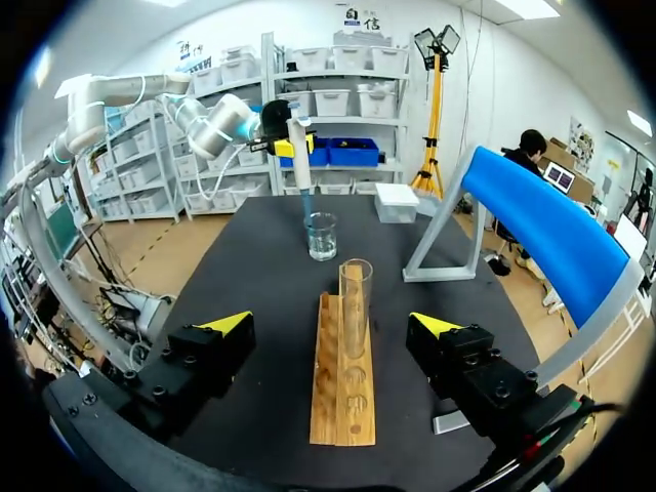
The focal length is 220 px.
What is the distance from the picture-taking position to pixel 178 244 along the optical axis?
5.890ft

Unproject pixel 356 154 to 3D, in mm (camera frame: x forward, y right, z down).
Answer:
(1667, 193, -693)

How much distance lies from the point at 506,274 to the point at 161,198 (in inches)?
156.16

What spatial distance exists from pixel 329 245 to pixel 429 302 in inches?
8.87

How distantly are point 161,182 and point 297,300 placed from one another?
8.613 feet

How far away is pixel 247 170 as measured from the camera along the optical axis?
185.7cm

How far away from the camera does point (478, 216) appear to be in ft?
1.021

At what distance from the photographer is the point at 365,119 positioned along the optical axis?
155.5 centimetres

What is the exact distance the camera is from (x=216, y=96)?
173.1 centimetres

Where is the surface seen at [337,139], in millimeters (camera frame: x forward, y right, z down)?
(2086, 54, -1031)

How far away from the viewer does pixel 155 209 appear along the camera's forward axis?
2.143m

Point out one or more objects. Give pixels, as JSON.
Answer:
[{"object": "test tube", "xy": [356, 301]}, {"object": "beaker", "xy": [320, 236]}]

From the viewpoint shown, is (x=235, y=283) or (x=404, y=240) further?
(x=404, y=240)

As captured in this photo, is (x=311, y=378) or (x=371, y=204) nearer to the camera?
(x=311, y=378)

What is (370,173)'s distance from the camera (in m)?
2.230

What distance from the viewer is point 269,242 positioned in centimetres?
51.1

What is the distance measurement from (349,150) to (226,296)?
5.107ft

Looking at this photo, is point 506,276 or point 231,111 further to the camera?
point 506,276
